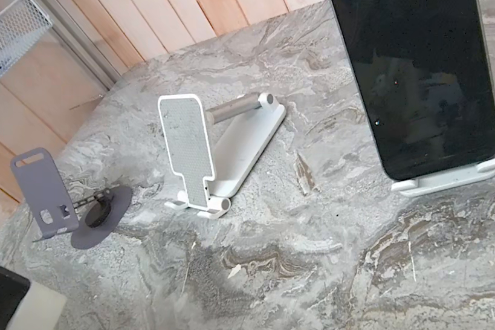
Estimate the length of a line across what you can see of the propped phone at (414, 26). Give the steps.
Real size ≈ 7.2 cm
Edges: (343, 40), (480, 14)
Size in the image = sqrt((480 - 343)^2 + (40 - 14)^2) = 139 px
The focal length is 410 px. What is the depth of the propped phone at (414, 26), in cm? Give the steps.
Depth = focal length * real size / size in the image = 410 * 7.2 / 139 = 21.2 cm
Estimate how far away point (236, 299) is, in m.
0.293
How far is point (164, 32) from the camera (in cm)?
67.4
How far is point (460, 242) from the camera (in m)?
0.237
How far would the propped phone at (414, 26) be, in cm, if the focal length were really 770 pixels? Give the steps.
Depth = focal length * real size / size in the image = 770 * 7.2 / 139 = 39.9 cm
